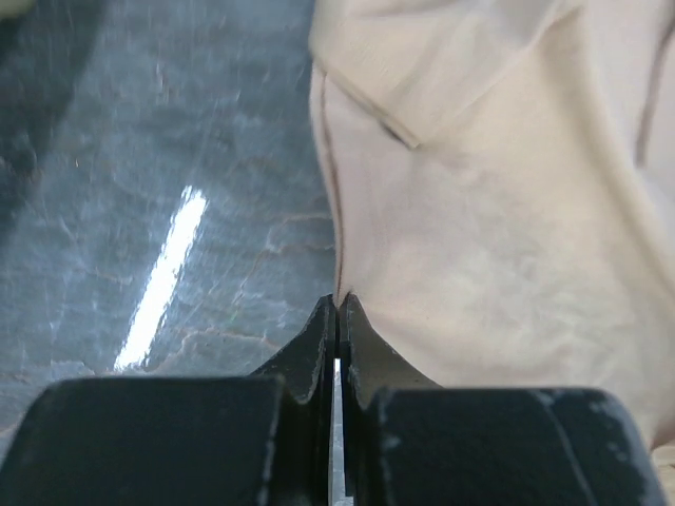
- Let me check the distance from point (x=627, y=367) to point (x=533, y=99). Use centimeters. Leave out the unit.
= 19.5
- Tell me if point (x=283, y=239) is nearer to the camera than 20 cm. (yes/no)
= no
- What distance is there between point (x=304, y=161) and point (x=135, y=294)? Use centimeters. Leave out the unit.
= 13.7
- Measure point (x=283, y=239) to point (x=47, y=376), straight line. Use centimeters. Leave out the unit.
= 16.9
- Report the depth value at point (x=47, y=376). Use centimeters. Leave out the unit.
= 25.5
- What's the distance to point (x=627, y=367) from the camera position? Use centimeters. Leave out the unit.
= 28.6
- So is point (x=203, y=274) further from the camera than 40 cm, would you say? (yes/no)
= no
